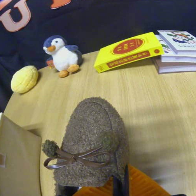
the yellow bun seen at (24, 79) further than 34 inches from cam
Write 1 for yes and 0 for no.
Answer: 0
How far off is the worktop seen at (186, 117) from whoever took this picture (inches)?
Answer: 10.7 inches.
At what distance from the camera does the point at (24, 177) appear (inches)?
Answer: 9.1 inches.
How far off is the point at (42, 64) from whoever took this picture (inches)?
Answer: 36.1 inches.
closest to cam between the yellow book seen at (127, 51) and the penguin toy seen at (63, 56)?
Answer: The yellow book.
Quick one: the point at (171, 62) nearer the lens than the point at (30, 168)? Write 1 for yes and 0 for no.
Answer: 0
